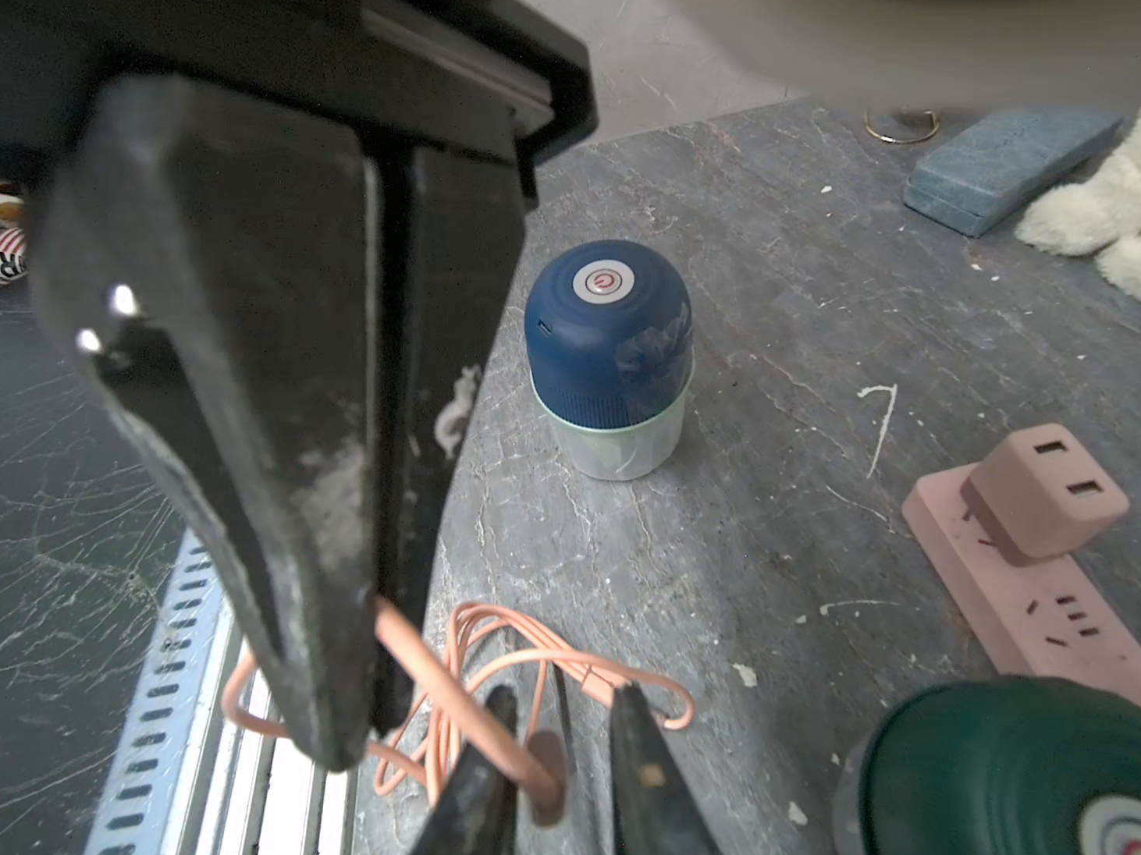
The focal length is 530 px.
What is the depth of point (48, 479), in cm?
37.8
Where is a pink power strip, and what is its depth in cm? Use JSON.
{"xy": [1050, 613], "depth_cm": 22.2}
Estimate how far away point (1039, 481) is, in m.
0.210
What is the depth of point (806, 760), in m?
0.228
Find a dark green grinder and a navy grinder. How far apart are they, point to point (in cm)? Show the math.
Dark green grinder: at (1025, 791), depth ≈ 12.9 cm
Navy grinder: at (607, 328), depth ≈ 23.5 cm
Gap across the image ≈ 15.4 cm
Depth gap = 23.5 - 12.9 = 10.6 cm
Total distance = sqrt(gap across the image^2 + depth gap^2) = sqrt(15.4^2 + 10.6^2) = 18.7 cm
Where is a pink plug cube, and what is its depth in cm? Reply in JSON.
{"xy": [1042, 498], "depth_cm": 20.9}
